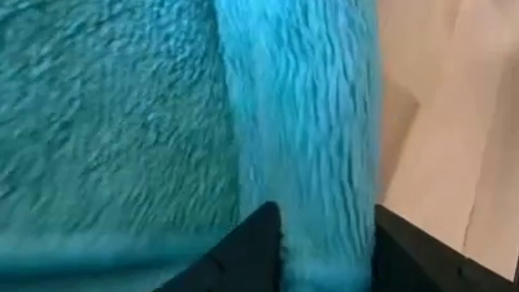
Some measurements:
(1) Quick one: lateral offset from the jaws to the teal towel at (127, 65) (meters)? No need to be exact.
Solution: Should be 0.05 meters to the left.
